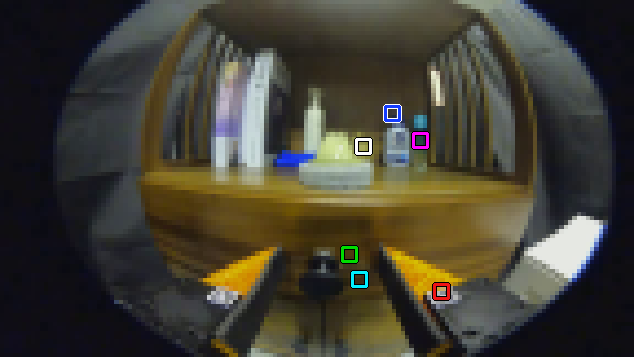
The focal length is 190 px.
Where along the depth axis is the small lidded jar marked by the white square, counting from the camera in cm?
39.3 centimetres

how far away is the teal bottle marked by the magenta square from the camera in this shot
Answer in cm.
38.6 centimetres

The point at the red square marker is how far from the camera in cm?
6.0 centimetres

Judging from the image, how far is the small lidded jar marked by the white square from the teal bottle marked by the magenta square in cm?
14.0 centimetres

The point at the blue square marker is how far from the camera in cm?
46.2 centimetres

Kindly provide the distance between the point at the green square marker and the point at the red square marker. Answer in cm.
9.6 centimetres

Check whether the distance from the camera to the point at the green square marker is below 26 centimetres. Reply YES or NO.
YES

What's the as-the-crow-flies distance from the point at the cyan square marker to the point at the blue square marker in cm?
46.7 centimetres

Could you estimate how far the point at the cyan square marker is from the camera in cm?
15.1 centimetres

